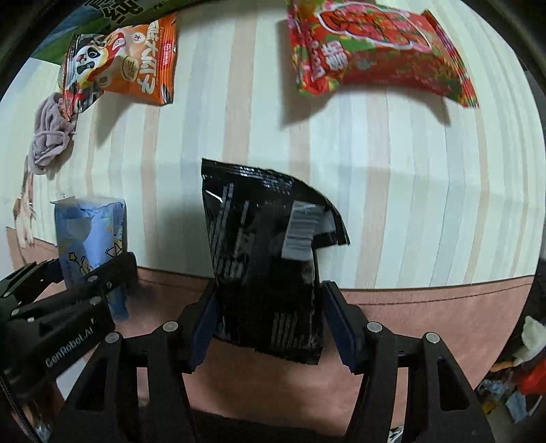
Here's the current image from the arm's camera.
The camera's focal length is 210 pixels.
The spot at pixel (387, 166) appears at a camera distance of 10 centimeters.
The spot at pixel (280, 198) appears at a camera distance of 10 centimeters.
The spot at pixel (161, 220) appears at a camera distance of 13 centimeters.
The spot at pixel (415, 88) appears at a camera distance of 9 centimeters.
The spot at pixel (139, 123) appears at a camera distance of 11 centimeters.
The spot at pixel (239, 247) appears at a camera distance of 10 centimeters.
